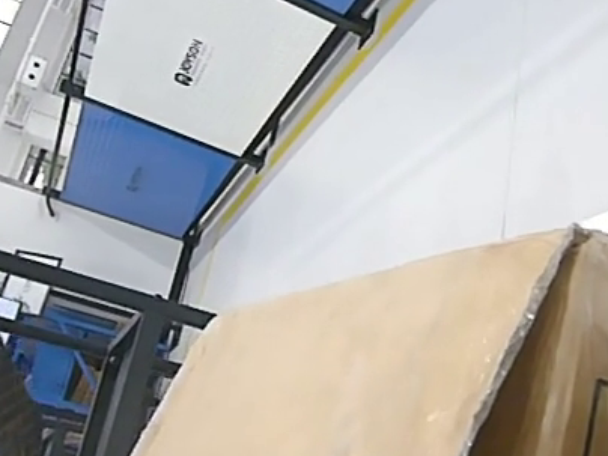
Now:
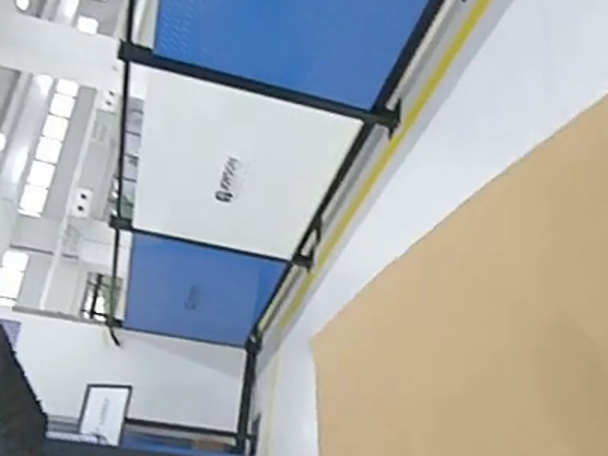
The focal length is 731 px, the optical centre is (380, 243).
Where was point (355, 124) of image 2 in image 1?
[328, 26]
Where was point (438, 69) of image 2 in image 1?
out of view
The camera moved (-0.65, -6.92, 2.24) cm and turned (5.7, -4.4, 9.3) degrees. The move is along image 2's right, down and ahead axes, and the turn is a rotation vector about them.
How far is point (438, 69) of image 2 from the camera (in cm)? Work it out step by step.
Same point in image 1: out of view, so can't triangulate
Estimated depth: about 267.6 cm
